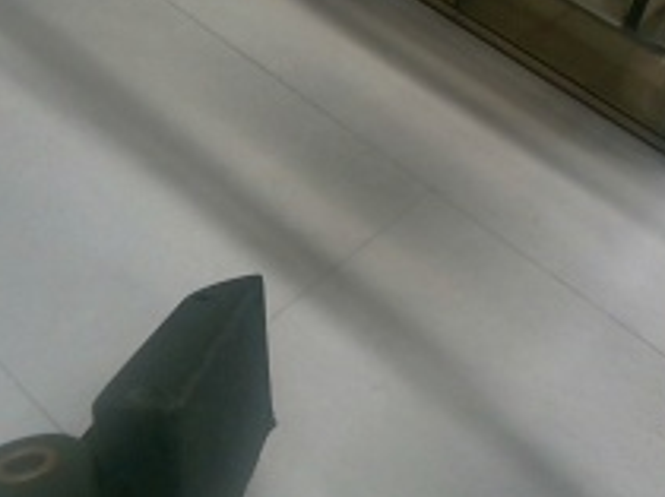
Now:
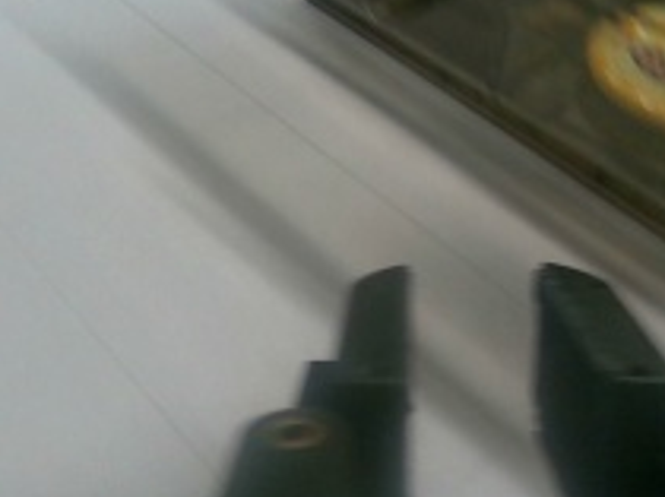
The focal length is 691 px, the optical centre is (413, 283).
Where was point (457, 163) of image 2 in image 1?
out of view
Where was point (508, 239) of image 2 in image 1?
[348, 68]
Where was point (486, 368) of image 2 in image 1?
[307, 202]
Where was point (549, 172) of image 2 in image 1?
[403, 0]
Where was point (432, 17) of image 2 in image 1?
out of view
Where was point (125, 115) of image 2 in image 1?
out of view
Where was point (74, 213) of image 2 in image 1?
out of view
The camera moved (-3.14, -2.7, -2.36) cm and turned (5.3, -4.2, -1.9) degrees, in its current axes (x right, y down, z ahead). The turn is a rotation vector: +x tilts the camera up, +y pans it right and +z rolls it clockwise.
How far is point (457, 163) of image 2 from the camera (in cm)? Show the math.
In image 1: out of view, so can't triangulate
Depth by eye ≈ 23.3 cm
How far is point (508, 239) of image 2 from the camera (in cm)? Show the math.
In image 1: (348, 68)
Lens distortion: small
Without the rotation = (348, 68) rotated by (-5.3, 4.2, 1.9) degrees = (406, 136)
Disparity in y = 136 − 239 = -103 px
Pixels from centre = 136 − 283 = -147 px
Depth = (focal length × move down − pixels from centre × move ahead) ÷ disparity = (691 × (-2.7) − (-147) × (-2.36)) ÷ (-103) = (-1865.7 − 346.92) ÷ (-103) = -2212.62 ÷ (-103) = 21.5 cm
